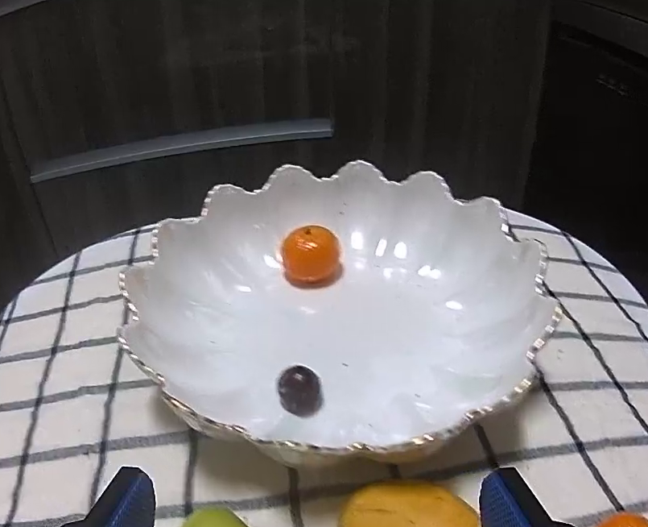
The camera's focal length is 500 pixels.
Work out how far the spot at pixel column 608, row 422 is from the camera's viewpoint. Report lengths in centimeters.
28.3

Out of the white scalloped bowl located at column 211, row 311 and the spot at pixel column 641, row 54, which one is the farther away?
spot at pixel column 641, row 54

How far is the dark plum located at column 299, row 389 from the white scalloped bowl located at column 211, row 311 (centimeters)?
11.1

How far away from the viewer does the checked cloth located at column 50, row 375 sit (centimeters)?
33.1

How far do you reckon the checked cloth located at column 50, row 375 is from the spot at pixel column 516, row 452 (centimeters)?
33.7

